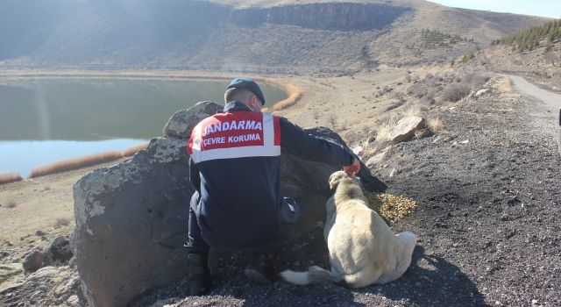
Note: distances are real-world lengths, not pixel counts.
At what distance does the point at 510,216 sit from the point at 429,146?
3.76 meters

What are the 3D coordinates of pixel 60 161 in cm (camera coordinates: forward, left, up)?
(2444, 1223, -46)

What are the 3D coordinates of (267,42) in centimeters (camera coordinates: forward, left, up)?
(7981, 231, 2018)

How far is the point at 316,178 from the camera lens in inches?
221

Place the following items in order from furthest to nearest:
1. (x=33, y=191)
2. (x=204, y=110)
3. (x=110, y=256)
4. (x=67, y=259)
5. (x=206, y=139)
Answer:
(x=33, y=191) > (x=67, y=259) > (x=204, y=110) > (x=110, y=256) > (x=206, y=139)

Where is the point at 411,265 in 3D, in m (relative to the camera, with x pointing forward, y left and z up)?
(3.89, -1.16, -0.99)

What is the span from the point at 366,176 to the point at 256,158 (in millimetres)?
2740

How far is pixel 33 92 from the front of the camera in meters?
51.4

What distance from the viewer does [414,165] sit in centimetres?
715

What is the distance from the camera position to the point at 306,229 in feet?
15.4

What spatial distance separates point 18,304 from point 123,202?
3383 mm

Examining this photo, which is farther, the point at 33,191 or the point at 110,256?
the point at 33,191

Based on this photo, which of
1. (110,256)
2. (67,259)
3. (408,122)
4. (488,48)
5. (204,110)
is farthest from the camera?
(488,48)

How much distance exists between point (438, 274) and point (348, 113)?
25.0 m

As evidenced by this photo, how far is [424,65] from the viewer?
46.2 meters

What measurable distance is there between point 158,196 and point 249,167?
1927 millimetres

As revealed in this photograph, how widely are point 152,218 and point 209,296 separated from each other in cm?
136

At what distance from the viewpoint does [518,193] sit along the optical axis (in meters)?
5.11

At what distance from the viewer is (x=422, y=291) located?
3479 millimetres

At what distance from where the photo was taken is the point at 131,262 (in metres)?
4.68

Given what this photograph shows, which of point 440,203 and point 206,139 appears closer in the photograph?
point 206,139

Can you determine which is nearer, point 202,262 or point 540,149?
point 202,262

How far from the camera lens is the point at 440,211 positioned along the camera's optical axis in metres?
4.88
